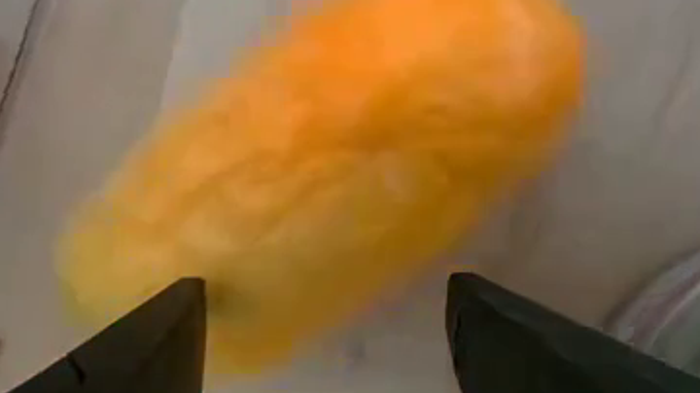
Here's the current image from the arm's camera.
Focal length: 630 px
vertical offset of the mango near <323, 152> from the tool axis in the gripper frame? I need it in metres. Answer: Up by 0.022 metres.
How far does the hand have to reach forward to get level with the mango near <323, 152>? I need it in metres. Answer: 0.011 metres.
